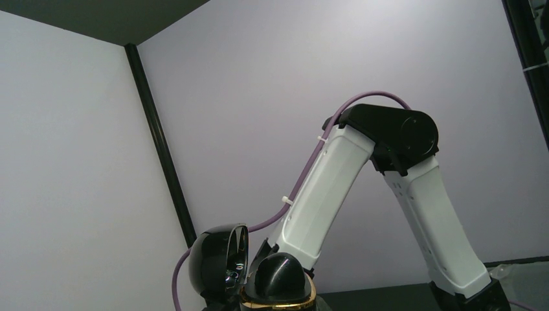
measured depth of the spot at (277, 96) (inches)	32.3
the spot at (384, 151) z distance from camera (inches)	14.5
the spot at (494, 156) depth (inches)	25.2
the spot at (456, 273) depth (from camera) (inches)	14.4
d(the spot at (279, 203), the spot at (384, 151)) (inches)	20.5
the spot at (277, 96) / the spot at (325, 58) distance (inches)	6.6
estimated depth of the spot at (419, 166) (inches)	14.0
